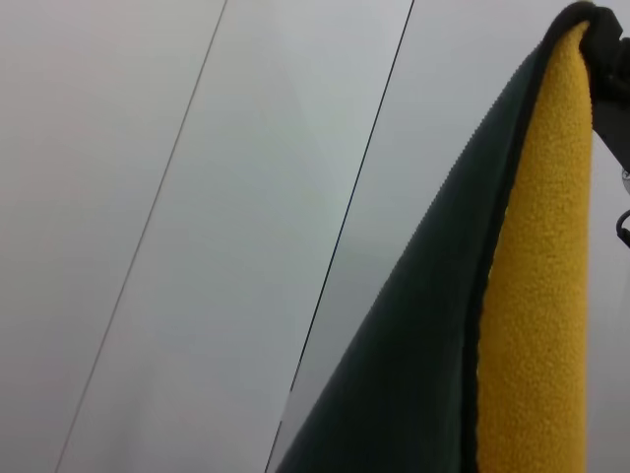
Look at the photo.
Along the camera's viewing axis, point (295, 94) is 31 in out.
Comparing how far point (473, 99) and point (252, 111) are from the camera, the farther is point (473, 99).
Between point (93, 280) and point (444, 127), the lens is nearest to point (93, 280).
Comparing how far point (224, 342) and point (298, 318) are from the camera, the nearer is point (224, 342).
Point (93, 280) and point (444, 127) sit about 24 in from each other.
